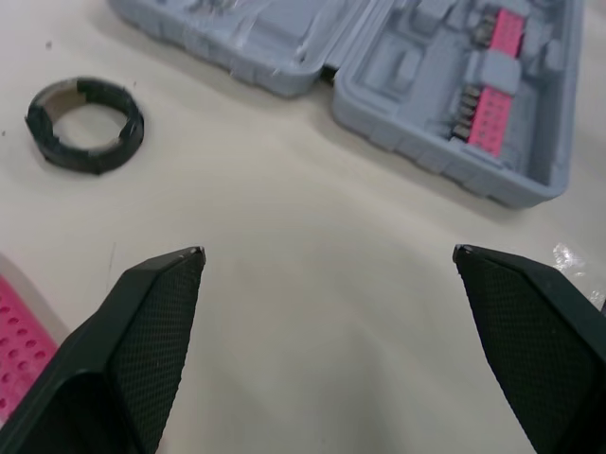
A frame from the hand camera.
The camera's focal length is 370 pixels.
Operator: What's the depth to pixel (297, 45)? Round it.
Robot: 19 centimetres.
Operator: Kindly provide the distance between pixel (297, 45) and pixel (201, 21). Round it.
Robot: 5 centimetres.
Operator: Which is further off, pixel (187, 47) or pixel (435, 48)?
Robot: Pixel (435, 48).
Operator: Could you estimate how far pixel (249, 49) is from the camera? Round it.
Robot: 18 centimetres.
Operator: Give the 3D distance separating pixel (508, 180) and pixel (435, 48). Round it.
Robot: 10 centimetres.
